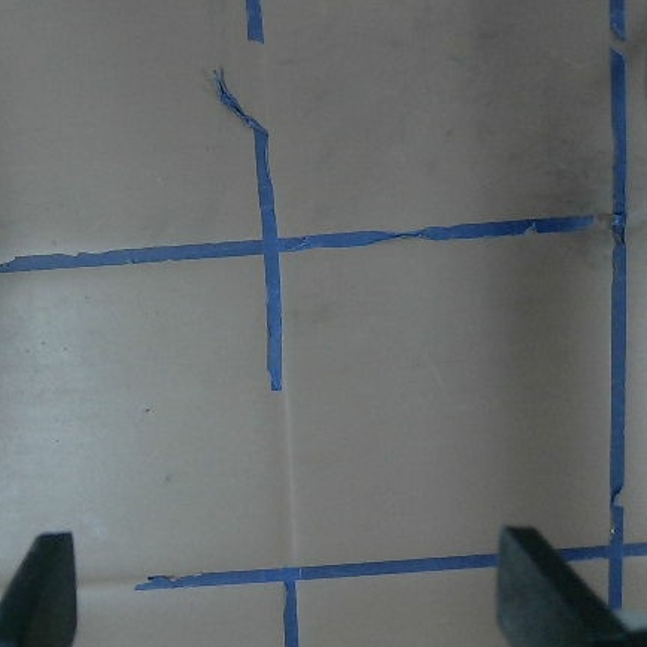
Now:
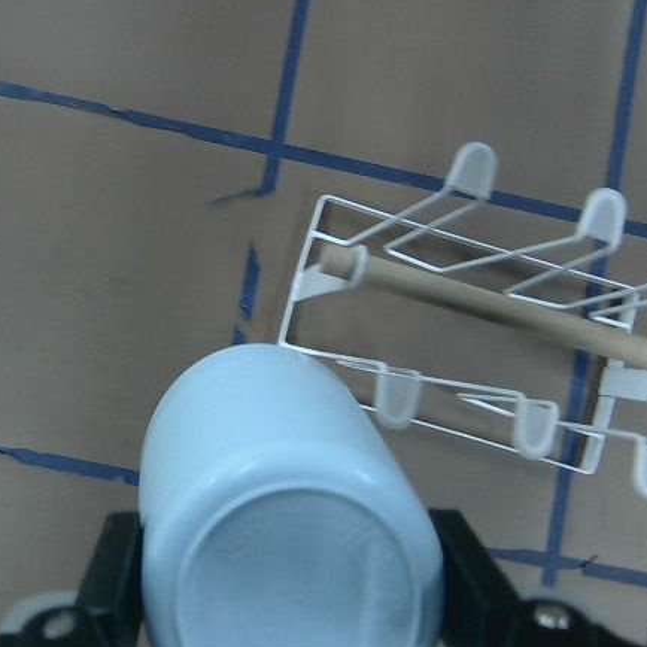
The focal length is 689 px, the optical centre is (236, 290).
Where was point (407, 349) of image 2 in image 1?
out of view
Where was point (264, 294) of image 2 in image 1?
[633, 9]
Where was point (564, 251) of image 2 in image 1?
out of view
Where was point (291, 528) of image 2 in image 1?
out of view
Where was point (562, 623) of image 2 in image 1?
on the gripper
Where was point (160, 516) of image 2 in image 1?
moved
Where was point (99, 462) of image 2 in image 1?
[507, 221]
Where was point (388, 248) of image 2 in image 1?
out of view
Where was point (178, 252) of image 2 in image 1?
out of view
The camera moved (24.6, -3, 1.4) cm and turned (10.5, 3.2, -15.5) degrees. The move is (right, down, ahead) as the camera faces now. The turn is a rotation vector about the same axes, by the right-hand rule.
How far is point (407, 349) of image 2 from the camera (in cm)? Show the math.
Same point in image 1: out of view, so can't triangulate
Estimated depth ≈ 47.6 cm
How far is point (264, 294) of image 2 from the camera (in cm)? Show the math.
Same point in image 1: (633, 9)
Lens distortion: small
Corrected for the turn = (633, 9) rotated by (-10.5, -3.2, 15.5) degrees = (608, 253)
Shift in x = 608 - 264 = 344 px
Pixels from centre = 608 - 236 = 372 px
Depth = (focal length * move right - pixels from centre * move ahead) / shift = (689 * 24.6 - 372 * 1.4) / 344 = (16949.4 - 520.8) / 344 = 16428.6 / 344 = 47.8 cm
